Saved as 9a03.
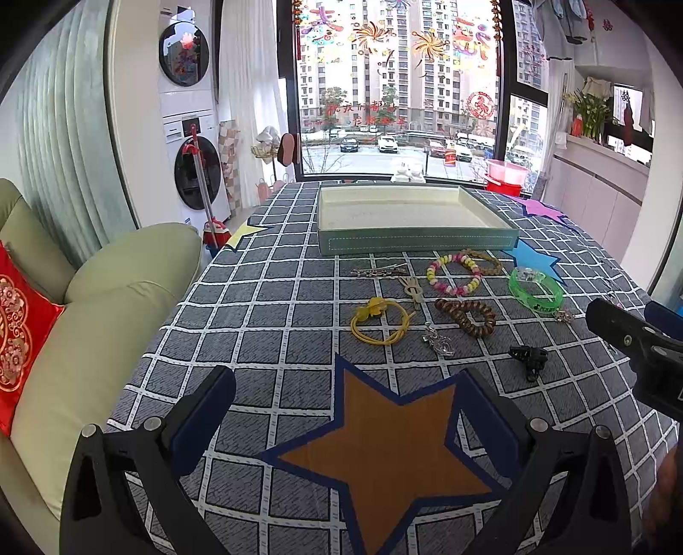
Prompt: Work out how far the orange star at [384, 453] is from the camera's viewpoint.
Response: about 5.6 inches

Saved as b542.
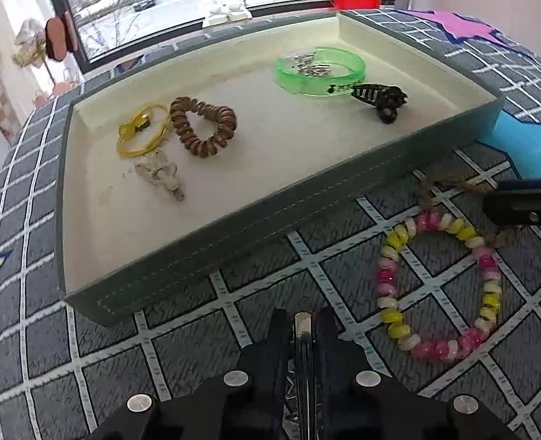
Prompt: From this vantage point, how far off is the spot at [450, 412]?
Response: about 2.1 inches

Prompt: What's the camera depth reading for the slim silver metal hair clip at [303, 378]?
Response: about 4.3 inches

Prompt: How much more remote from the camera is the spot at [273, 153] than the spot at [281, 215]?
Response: about 1.9 inches

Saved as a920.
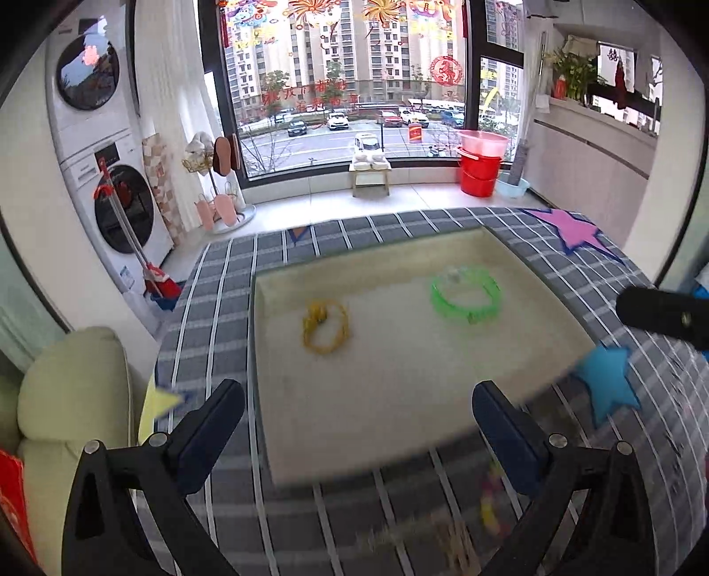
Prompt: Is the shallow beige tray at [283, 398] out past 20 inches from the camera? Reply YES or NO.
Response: NO

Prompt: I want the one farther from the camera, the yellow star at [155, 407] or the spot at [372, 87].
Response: the spot at [372, 87]

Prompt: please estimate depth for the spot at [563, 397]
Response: about 7.1 inches

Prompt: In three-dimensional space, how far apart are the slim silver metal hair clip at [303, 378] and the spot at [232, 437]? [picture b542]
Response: about 2.2 inches

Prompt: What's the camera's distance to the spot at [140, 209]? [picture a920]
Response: about 44.1 inches

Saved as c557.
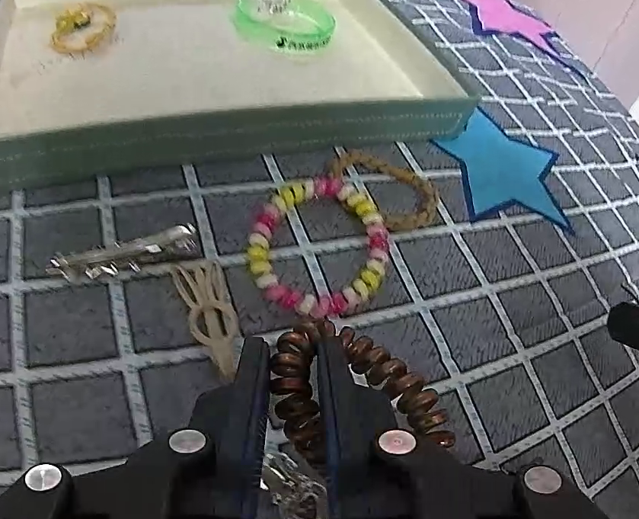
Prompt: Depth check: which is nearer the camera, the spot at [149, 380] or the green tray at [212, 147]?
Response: the spot at [149, 380]

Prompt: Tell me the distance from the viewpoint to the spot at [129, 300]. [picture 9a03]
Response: about 15.2 inches

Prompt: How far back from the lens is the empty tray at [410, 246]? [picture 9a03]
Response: about 12.9 inches

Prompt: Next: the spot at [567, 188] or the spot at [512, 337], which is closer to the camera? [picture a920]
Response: the spot at [512, 337]

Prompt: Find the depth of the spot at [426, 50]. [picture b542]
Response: about 8.5 inches

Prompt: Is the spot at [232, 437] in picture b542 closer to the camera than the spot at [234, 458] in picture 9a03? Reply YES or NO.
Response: YES

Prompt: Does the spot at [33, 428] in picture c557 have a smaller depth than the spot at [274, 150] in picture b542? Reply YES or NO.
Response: YES

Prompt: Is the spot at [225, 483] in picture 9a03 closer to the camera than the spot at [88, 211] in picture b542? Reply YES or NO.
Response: YES

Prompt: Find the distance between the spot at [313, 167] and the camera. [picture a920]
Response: about 70.0 inches

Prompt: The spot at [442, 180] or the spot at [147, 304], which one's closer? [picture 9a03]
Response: the spot at [147, 304]

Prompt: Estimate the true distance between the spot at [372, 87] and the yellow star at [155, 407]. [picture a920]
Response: about 80.1 inches

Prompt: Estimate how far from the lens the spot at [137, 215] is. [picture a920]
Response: about 43.0 inches

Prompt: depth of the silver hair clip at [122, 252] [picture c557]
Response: about 7.3 inches

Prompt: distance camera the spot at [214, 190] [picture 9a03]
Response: about 62.8 inches

